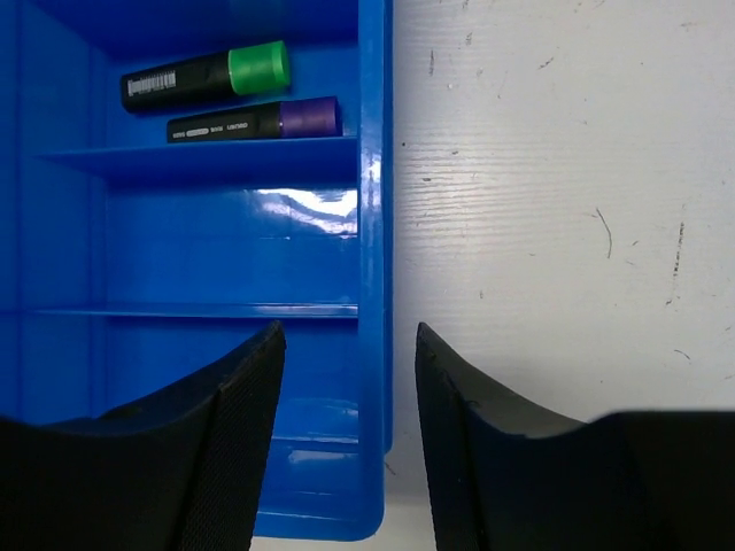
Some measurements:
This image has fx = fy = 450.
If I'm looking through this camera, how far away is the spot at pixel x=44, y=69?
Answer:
Around 24.0 centimetres
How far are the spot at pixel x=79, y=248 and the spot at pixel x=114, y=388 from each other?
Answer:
Around 9.0 centimetres
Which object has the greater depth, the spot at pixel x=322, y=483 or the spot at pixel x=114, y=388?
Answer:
The spot at pixel x=114, y=388
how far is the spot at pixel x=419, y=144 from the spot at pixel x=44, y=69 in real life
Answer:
Around 20.8 centimetres
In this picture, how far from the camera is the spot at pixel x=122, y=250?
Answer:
Around 28.4 centimetres
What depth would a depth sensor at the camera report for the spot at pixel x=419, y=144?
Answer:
Around 26.1 centimetres
